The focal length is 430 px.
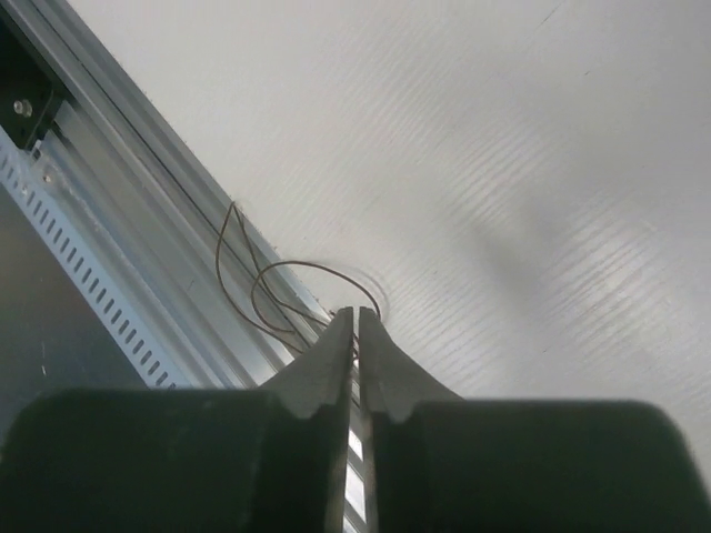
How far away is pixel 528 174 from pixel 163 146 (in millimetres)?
250

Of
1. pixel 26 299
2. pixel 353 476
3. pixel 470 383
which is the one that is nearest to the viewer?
pixel 353 476

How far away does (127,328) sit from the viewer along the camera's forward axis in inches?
13.71

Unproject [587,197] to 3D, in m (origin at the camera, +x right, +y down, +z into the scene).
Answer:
(0.116, -0.038, 0.217)

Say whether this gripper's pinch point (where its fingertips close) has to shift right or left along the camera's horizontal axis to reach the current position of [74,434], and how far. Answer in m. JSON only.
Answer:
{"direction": "left", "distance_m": 0.019}

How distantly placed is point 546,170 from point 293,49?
0.166m

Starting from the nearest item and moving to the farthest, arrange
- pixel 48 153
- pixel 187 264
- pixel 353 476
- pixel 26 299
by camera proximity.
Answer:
pixel 353 476 → pixel 187 264 → pixel 48 153 → pixel 26 299

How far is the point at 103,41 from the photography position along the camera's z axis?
321 mm

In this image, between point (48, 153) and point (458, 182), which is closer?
point (458, 182)

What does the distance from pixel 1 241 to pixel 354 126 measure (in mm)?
360

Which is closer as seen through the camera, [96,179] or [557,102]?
[557,102]

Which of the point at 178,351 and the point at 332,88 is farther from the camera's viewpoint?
the point at 178,351

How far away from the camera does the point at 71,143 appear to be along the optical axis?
1.136ft

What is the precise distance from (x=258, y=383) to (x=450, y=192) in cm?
18.5

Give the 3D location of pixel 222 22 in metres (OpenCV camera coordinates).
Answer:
(-0.088, -0.164, 0.282)

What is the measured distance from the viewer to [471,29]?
0.743 ft

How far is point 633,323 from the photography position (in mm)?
216

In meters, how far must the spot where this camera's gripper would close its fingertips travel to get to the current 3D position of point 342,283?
0.124

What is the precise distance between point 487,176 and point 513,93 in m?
0.043

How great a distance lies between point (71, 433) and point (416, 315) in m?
0.233

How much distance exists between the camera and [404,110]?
0.245m

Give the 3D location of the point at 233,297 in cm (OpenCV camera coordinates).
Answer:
(-8.7, 1.8, 30.6)

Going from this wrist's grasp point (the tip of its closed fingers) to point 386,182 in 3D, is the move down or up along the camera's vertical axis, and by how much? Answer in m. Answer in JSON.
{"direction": "up", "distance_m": 0.070}

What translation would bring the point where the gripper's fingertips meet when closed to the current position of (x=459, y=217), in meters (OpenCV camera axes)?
(0.058, -0.048, 0.092)

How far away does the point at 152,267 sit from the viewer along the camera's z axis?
0.330 m

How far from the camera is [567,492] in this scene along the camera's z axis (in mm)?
29

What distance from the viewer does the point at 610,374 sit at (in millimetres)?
222
